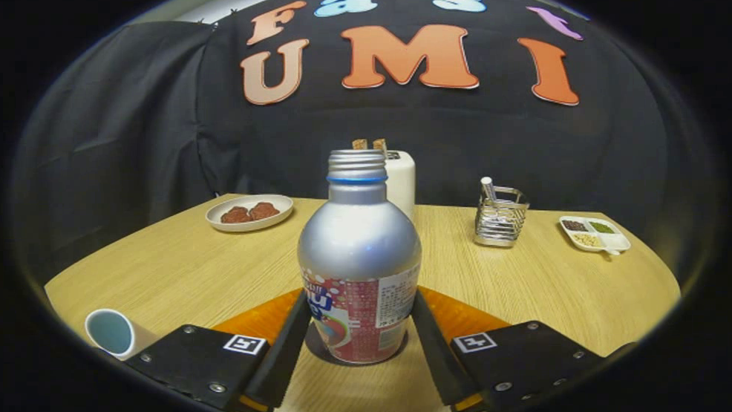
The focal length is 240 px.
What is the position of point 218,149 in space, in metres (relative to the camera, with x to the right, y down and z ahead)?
(-0.565, -0.248, 0.769)

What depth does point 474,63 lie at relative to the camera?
1.530 feet

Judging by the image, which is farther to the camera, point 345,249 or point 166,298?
point 166,298

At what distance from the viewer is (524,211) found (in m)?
0.316

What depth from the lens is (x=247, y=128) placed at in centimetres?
72.1

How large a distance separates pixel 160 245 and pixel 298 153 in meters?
0.504

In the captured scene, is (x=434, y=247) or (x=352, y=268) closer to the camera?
(x=352, y=268)

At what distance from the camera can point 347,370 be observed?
159mm

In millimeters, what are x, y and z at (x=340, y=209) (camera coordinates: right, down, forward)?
(-12, 2, 113)

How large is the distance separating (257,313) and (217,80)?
961 millimetres

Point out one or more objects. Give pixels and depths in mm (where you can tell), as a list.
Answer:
- cup [111, 332]
- aluminium juice bottle [358, 264]: 103 mm

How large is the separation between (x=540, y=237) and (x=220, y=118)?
1.052 m

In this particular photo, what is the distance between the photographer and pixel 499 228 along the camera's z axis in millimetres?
344

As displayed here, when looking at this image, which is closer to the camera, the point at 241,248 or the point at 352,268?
the point at 352,268

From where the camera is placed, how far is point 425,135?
0.587m

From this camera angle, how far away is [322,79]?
0.594 meters

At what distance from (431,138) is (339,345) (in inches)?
22.83

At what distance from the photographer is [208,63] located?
1.999 ft
